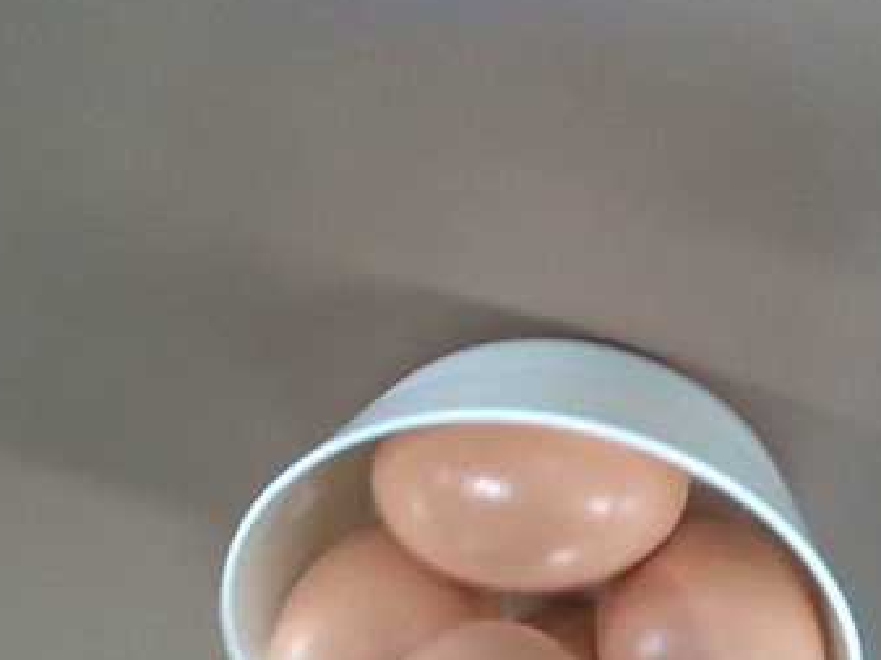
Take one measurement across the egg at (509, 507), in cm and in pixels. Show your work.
Actual size ≈ 5.5 cm
Edges: (377, 501), (679, 515)
Apparent size = √((679 - 377)² + (515 - 501)²) = 302 px
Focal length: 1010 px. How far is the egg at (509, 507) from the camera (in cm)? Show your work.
Distance from the camera = focal length · actual size / apparent size = 1010 · 5.5 / 302 = 18.4 cm
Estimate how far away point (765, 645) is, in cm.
18.0
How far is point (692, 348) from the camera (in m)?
0.198
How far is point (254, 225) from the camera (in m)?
0.198
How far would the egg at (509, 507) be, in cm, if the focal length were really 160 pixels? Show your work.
Distance from the camera = focal length · actual size / apparent size = 160 · 5.5 / 302 = 2.9 cm
